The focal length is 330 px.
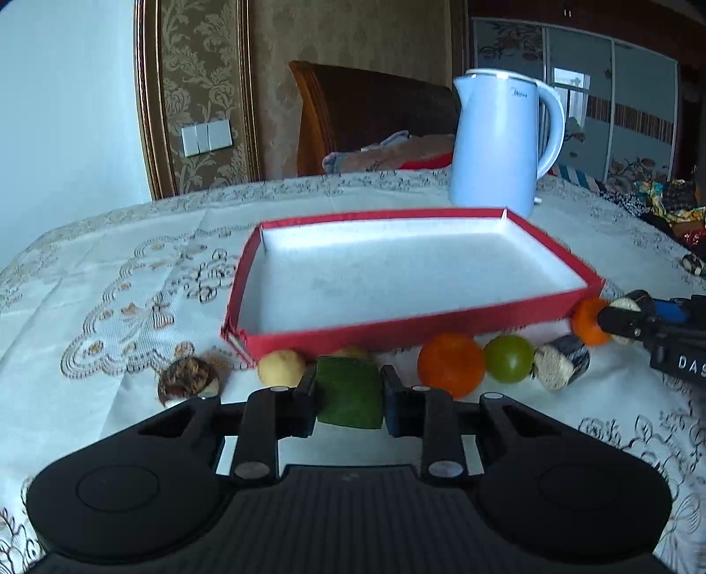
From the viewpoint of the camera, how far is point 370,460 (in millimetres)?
160

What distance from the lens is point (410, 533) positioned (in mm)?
44

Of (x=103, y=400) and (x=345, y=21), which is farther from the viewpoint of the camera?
(x=345, y=21)

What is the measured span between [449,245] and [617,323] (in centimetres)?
22.1

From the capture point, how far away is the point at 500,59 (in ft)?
8.759

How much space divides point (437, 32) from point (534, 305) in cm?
278.4

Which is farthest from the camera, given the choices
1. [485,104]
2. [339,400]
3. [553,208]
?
[553,208]

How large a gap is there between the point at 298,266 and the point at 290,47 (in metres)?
1.201

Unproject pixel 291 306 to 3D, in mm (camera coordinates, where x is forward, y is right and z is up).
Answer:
(279, -49, -11)

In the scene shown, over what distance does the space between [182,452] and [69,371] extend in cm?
25.3

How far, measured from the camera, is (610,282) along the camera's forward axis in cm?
30.5

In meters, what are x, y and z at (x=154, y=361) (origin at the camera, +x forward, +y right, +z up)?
(0.223, -0.152, -0.053)

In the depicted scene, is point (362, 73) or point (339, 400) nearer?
point (339, 400)

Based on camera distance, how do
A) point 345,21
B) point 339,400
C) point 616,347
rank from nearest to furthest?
point 339,400 → point 616,347 → point 345,21

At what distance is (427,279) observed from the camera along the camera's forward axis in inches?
12.27

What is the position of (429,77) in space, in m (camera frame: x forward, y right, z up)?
(2.046, 0.607, 1.625)

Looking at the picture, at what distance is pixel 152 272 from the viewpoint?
1.127 feet

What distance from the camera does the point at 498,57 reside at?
2664 millimetres

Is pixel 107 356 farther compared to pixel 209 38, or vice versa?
pixel 209 38

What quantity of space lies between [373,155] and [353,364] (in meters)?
1.191

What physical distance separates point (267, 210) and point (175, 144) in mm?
577

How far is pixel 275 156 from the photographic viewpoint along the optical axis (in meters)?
1.194

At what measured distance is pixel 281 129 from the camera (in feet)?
3.838
